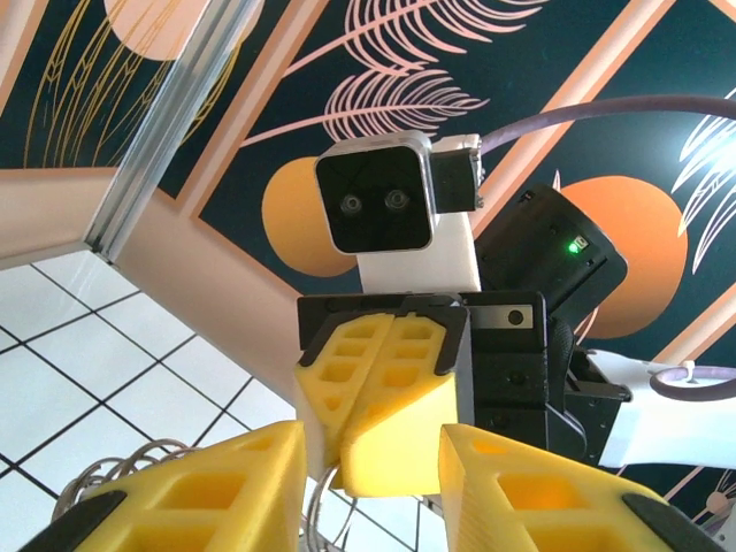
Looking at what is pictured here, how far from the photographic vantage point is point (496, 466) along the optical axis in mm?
72

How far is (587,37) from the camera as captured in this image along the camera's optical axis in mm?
558

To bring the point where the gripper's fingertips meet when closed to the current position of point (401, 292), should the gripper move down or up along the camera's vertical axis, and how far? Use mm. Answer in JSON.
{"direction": "up", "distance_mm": 28}

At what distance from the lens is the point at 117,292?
0.61 m

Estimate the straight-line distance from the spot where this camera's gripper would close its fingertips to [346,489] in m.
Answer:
0.03

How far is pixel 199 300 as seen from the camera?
72.5 cm

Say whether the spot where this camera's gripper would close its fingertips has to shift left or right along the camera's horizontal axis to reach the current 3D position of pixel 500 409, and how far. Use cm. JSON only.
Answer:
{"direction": "right", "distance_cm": 5.1}

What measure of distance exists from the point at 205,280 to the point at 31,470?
38.1 cm

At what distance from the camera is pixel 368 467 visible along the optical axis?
0.11 meters

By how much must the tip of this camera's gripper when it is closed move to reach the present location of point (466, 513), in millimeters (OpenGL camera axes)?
(15, -3, 22)

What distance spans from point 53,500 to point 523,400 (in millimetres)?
387

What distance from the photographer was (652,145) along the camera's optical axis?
57.9 cm

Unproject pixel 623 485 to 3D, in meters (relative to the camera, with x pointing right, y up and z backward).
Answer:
(0.038, -0.030, -0.066)

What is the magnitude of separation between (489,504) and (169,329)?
24.58 inches

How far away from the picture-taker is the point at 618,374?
11.36 inches

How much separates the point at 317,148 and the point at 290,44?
0.14 m

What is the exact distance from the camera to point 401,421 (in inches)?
4.66

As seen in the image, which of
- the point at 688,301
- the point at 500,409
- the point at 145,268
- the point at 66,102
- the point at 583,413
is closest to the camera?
the point at 500,409

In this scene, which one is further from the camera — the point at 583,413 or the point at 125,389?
the point at 125,389

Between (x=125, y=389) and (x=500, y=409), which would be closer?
(x=500, y=409)

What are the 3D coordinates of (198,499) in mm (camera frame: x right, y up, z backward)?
(-27, -35, -71)

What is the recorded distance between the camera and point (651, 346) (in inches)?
25.42

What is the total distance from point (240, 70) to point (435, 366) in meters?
0.62

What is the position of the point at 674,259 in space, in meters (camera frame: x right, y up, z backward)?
(0.418, 0.026, -0.611)

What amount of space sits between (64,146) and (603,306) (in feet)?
2.39

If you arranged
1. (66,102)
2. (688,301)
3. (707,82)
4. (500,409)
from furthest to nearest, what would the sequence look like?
(688,301)
(707,82)
(66,102)
(500,409)

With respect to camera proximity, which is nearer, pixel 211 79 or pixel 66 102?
pixel 66 102
